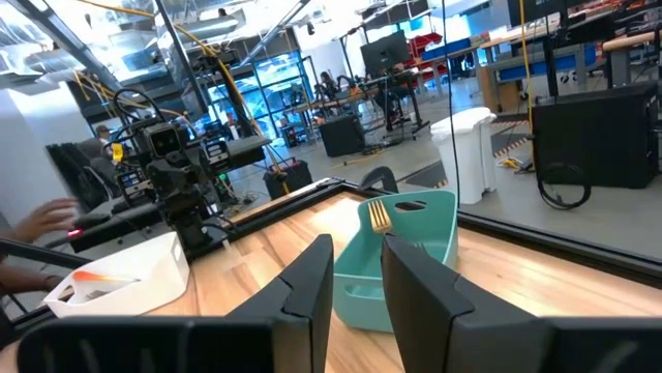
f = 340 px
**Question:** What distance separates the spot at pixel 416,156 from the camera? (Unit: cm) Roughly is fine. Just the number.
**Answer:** 395

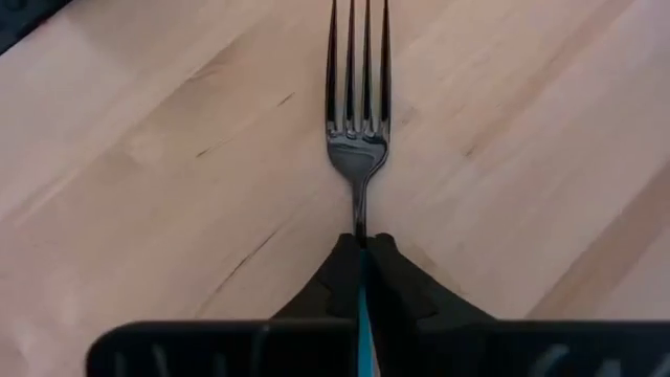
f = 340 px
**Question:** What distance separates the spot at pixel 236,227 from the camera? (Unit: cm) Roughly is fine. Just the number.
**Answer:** 10

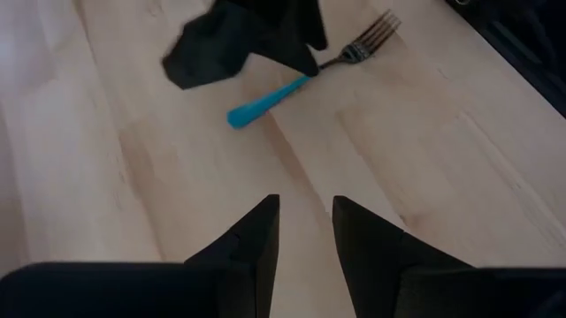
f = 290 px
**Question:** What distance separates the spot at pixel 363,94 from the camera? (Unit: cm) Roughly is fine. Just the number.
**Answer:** 25

